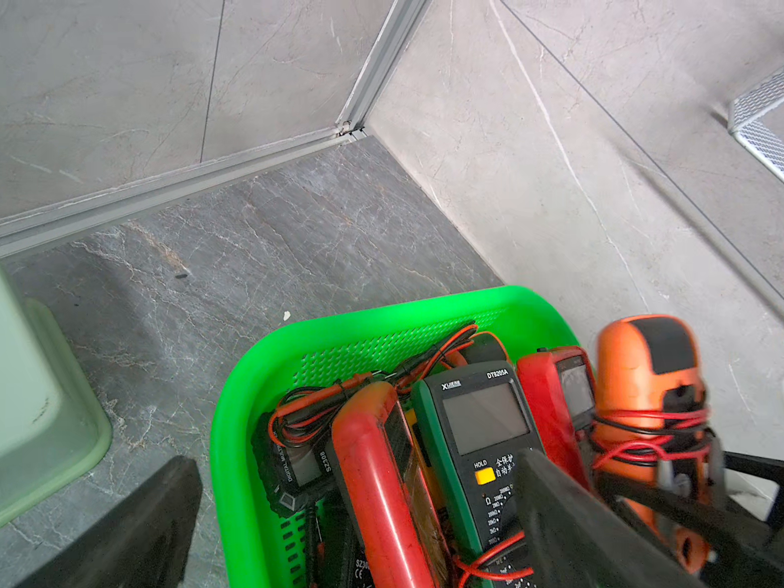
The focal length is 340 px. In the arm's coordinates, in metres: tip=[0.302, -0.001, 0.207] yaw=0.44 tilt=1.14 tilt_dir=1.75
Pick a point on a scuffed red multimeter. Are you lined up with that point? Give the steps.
Scuffed red multimeter: pixel (555, 373)
Spot straight below the gripper: (259, 501)
Gap right in the image ~ 0.242 m
Gap up in the image ~ 0.097 m
Image right, in the arm's axes = (cos(yaw), sin(yaw)) = (cos(0.44), sin(0.44)) = (0.905, 0.426)
Image up, in the arm's axes = (-sin(yaw), cos(yaw)) = (-0.426, 0.905)
Move = gap right * image right + gap up * image up = 0.242 * (0.905, 0.426) + 0.097 * (-0.426, 0.905) = (0.178, 0.191) m
Target = tip + move = (0.302, -0.001) + (0.178, 0.191) = (0.480, 0.190) m
Distance to move = sqrt(0.178**2 + 0.191**2) = 0.261 m
Lined up (within 0.02 m)? 0.261 >= 0.02, so no
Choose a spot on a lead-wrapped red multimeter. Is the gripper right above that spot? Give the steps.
Lead-wrapped red multimeter: pixel (375, 456)
Spot straight below the gripper: (259, 501)
Gap right in the image ~ 0.055 m
Gap up in the image ~ 0.021 m
Image right, in the arm's axes = (cos(yaw), sin(yaw)) = (cos(0.44), sin(0.44)) = (0.905, 0.426)
Image up, in the arm's axes = (-sin(yaw), cos(yaw)) = (-0.426, 0.905)
Move = gap right * image right + gap up * image up = 0.055 * (0.905, 0.426) + 0.021 * (-0.426, 0.905) = (0.041, 0.042) m
Target = tip + move = (0.302, -0.001) + (0.041, 0.042) = (0.343, 0.041) m
Distance to move = sqrt(0.041**2 + 0.042**2) = 0.059 m
Lined up (within 0.02 m)? 0.059 >= 0.02, so no
